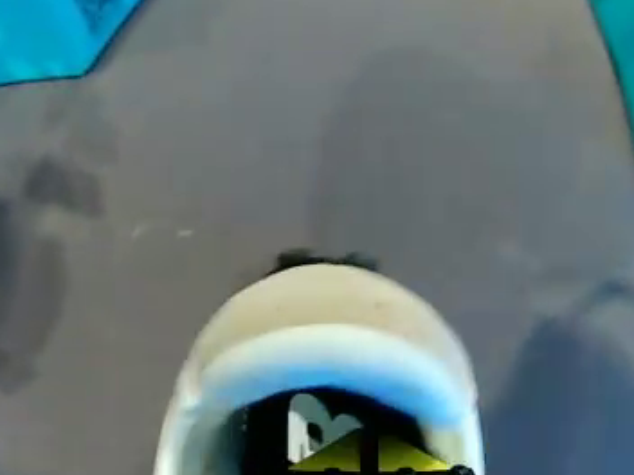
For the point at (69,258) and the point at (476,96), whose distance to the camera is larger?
The point at (476,96).
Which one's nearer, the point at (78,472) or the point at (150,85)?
The point at (78,472).
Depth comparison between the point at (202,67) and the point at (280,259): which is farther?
The point at (202,67).
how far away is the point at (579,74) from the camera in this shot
238 mm.
